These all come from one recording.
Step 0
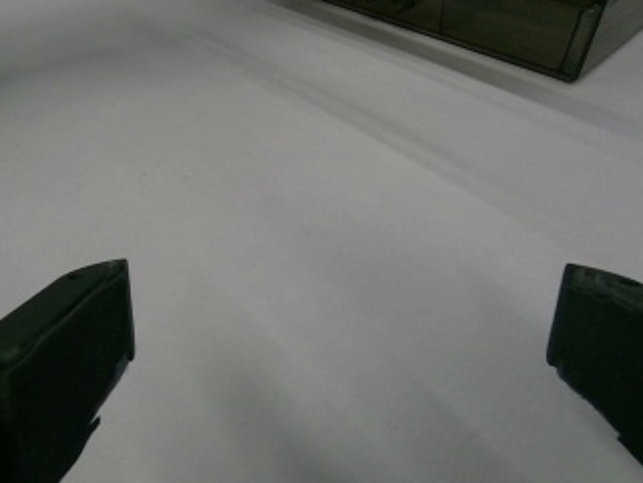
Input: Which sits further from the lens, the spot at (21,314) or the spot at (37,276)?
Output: spot at (37,276)
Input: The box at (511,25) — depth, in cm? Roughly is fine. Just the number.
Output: 22
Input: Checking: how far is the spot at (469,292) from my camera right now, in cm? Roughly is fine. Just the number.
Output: 15
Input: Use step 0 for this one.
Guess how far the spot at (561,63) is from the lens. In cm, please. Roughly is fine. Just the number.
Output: 22
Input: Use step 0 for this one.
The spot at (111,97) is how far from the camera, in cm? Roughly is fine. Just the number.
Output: 26
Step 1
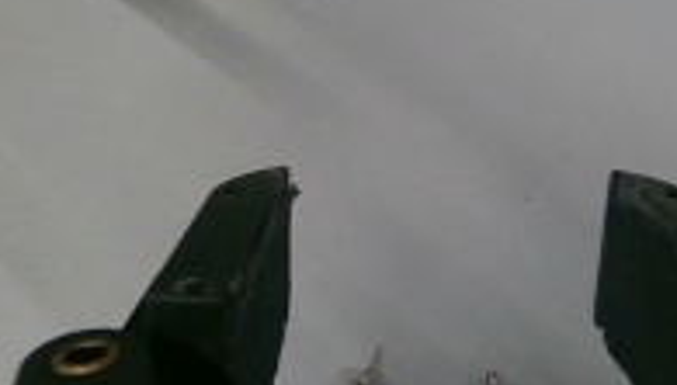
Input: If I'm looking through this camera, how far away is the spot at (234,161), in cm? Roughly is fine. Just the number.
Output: 17
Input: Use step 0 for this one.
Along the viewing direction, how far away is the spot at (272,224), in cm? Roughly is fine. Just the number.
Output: 18
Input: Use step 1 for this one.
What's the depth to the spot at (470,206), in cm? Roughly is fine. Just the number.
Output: 16
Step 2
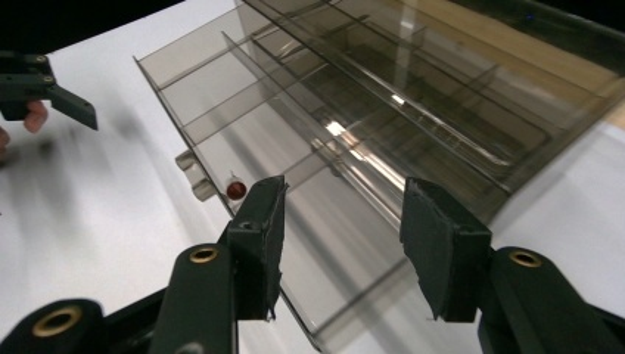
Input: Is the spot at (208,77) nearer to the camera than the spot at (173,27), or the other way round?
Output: spot at (208,77)
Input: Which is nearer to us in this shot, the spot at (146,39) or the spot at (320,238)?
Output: spot at (320,238)
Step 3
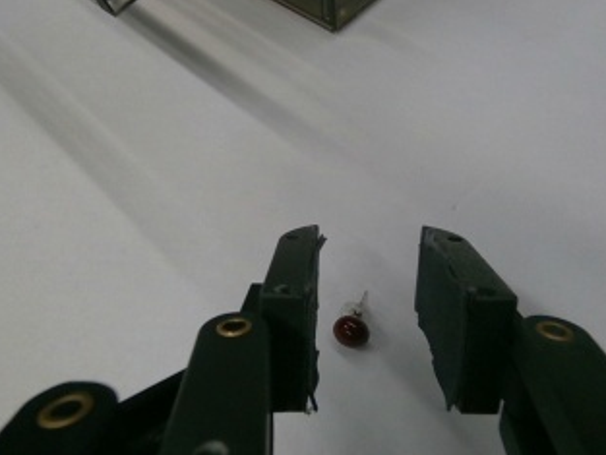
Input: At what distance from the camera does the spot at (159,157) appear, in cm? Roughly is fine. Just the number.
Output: 18
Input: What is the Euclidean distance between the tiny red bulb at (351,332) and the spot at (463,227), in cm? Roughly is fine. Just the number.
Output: 6
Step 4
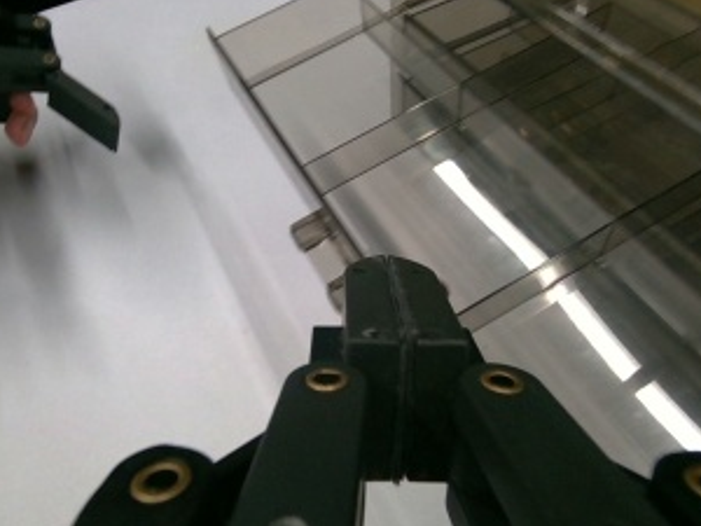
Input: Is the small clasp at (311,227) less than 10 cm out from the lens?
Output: No
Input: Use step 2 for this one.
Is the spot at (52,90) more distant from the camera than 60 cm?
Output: No
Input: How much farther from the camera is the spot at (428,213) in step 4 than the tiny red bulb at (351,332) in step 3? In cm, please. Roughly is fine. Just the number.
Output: 13
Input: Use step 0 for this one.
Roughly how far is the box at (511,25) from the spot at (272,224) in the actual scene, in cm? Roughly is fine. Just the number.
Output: 16
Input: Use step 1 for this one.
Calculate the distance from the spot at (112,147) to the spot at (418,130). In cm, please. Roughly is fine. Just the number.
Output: 7
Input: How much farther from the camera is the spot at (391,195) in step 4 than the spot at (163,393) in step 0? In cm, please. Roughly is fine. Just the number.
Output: 13
